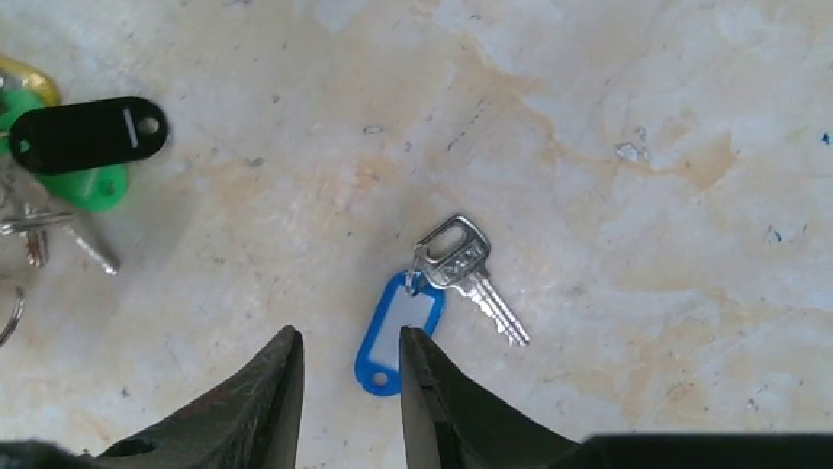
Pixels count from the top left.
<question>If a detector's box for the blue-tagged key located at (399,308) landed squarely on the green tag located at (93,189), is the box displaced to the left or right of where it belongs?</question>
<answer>left</answer>
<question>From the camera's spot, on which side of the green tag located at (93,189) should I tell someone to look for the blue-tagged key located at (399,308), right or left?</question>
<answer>right</answer>
